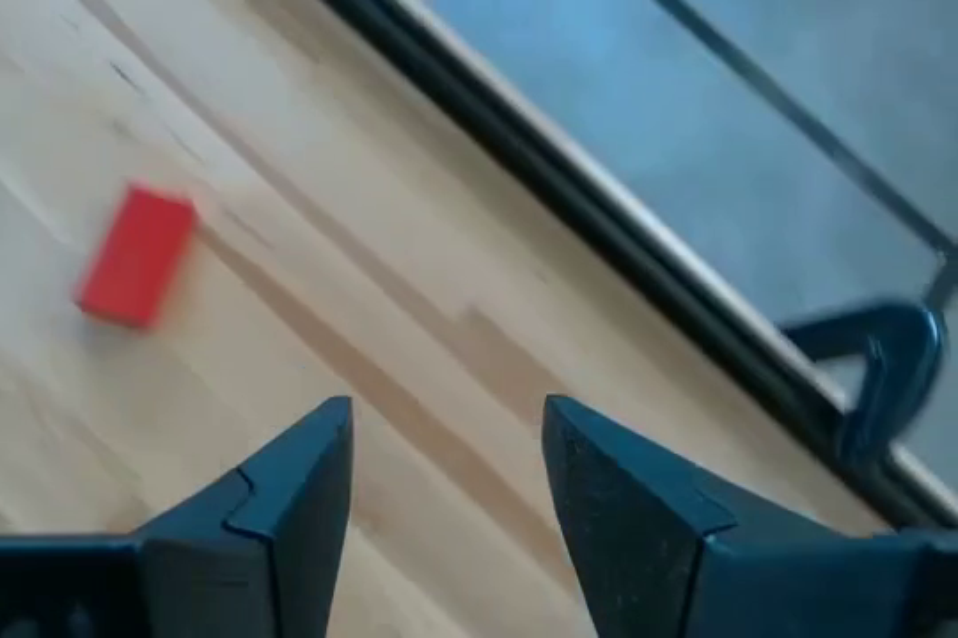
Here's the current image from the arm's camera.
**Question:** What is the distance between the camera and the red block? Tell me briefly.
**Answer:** Roughly 25.1 centimetres from the viewpoint.

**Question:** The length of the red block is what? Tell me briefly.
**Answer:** I'd say 6.4 centimetres.

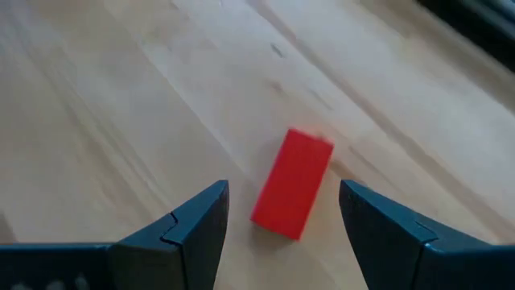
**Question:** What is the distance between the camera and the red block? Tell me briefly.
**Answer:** Roughly 15.2 centimetres from the viewpoint.

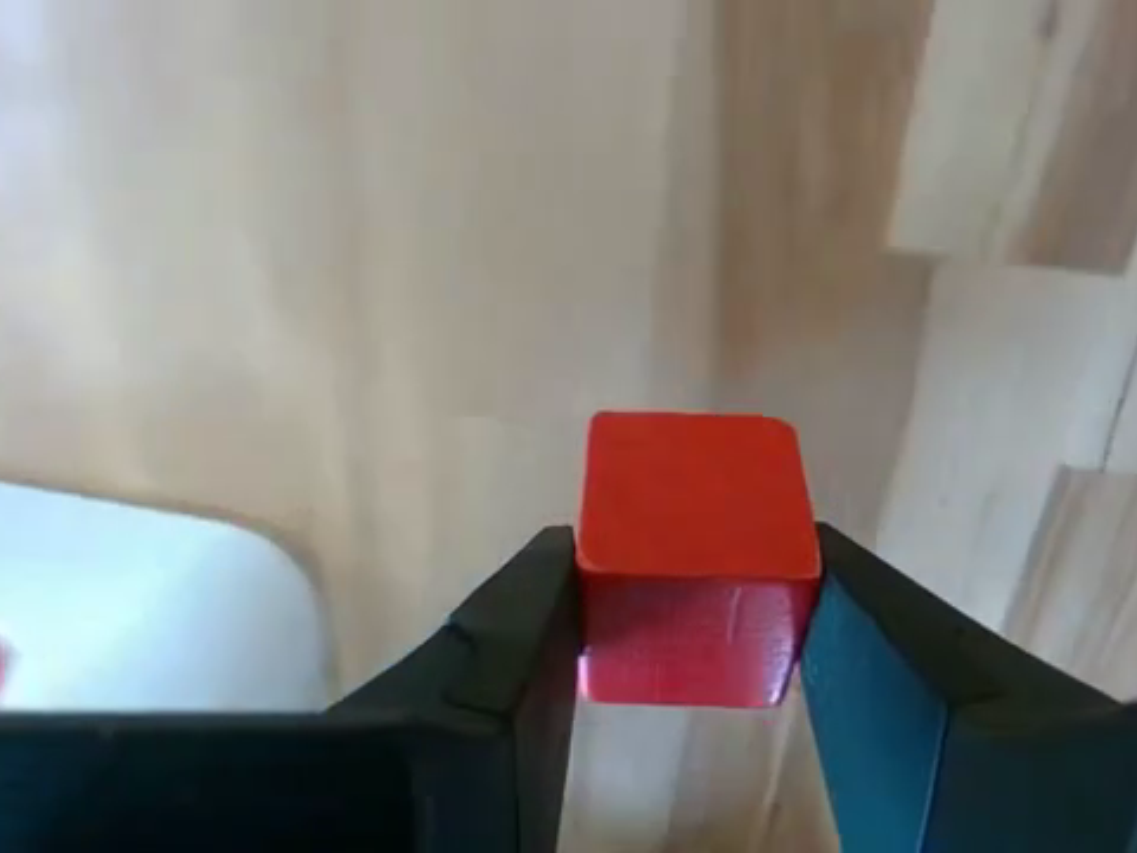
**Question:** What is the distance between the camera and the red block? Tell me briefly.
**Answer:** Roughly 8.9 centimetres from the viewpoint.

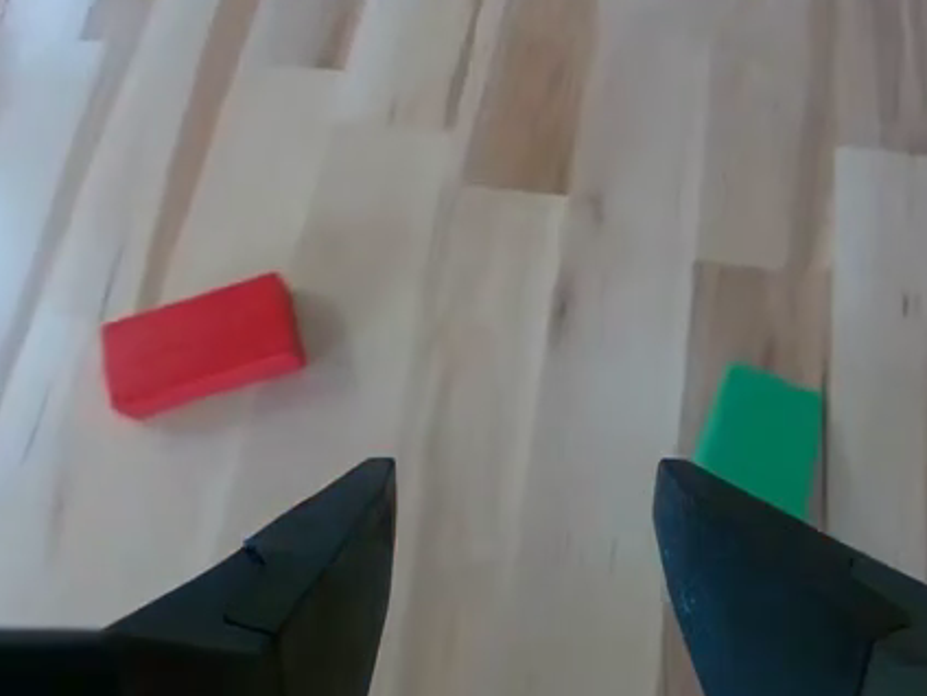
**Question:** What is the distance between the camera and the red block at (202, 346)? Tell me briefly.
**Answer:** Roughly 22.3 centimetres from the viewpoint.

